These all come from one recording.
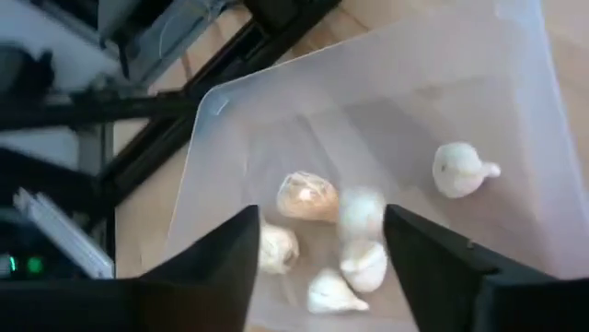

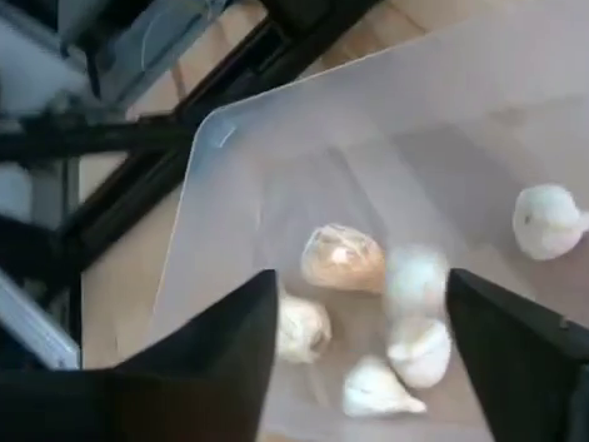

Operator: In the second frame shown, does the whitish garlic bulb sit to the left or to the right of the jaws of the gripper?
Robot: right
